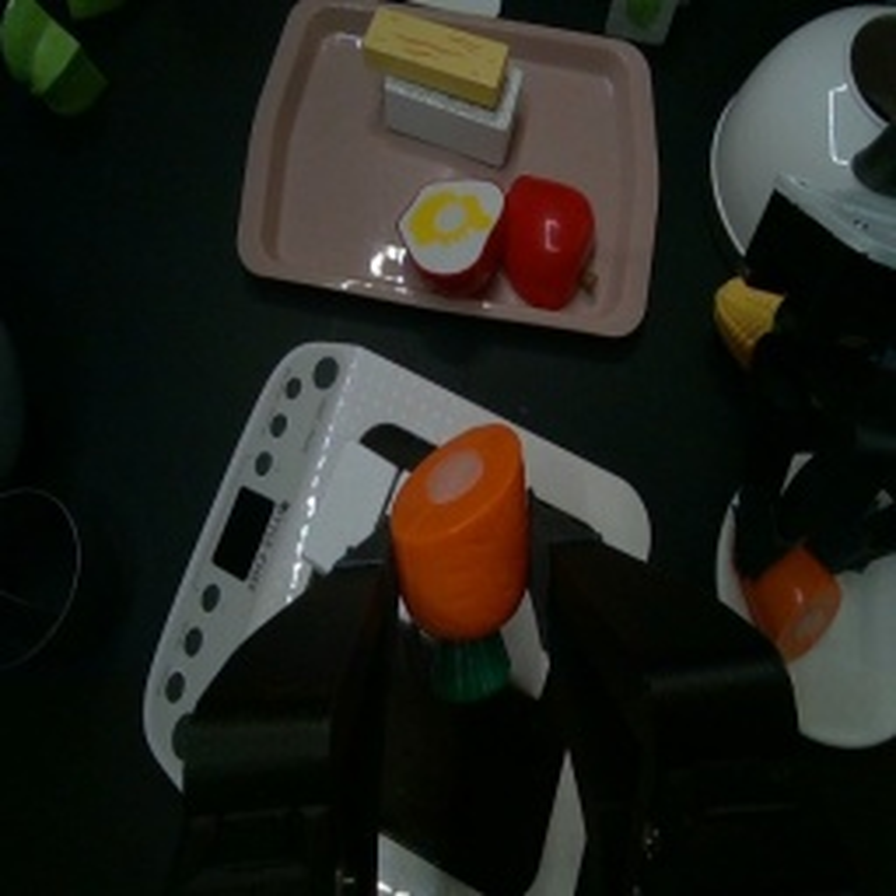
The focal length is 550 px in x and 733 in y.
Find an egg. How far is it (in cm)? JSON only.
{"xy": [449, 229], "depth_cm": 26.3}
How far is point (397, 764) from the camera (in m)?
0.203
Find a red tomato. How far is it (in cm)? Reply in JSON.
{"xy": [551, 239], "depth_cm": 27.0}
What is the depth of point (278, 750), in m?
0.070
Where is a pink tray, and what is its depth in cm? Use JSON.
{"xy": [316, 159], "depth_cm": 31.9}
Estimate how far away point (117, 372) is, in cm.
28.0
